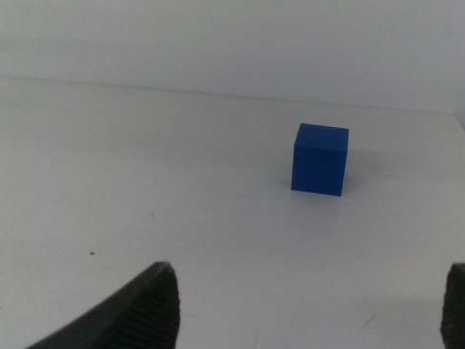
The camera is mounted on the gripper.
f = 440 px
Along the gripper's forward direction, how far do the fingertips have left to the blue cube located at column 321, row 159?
roughly 299 millimeters
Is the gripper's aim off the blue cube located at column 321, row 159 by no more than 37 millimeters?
no
